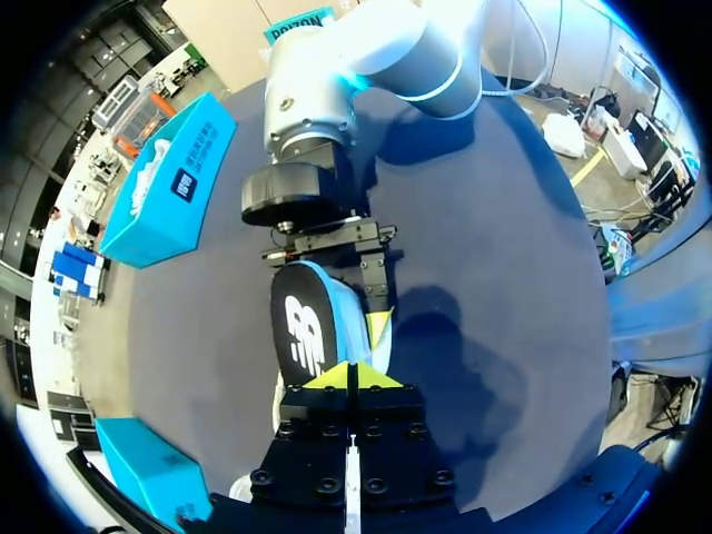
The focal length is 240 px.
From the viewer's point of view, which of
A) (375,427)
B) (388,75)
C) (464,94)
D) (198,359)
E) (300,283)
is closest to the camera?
(375,427)

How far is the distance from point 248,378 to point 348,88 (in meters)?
0.369

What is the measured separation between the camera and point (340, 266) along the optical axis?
271 mm

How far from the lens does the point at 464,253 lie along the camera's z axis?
24.5 centimetres

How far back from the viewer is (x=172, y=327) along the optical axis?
335 millimetres

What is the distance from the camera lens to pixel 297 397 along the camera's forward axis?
8.0 cm

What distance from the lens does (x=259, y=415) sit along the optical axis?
250 mm

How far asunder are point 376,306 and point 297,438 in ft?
0.443

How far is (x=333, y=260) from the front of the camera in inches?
10.73

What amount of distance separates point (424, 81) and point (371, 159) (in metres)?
0.160

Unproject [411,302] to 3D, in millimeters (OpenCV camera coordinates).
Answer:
(61, 32, 246)

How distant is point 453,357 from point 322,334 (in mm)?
161

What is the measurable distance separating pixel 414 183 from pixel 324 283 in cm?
22.6

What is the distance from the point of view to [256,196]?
5.31 inches

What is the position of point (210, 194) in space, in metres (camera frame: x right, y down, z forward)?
(-0.297, -0.162, 0.403)

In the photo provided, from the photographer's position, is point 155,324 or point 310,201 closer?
point 310,201

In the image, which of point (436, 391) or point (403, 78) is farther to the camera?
point (436, 391)

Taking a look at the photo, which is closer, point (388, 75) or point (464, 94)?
point (388, 75)

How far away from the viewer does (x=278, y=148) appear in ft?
0.622

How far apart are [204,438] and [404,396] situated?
394 mm

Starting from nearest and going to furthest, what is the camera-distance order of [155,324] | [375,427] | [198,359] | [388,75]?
[375,427] → [388,75] → [198,359] → [155,324]

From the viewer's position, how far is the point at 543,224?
0.735 feet

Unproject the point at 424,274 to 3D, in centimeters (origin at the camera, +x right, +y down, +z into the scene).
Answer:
(7.7, 0.2, 25.1)
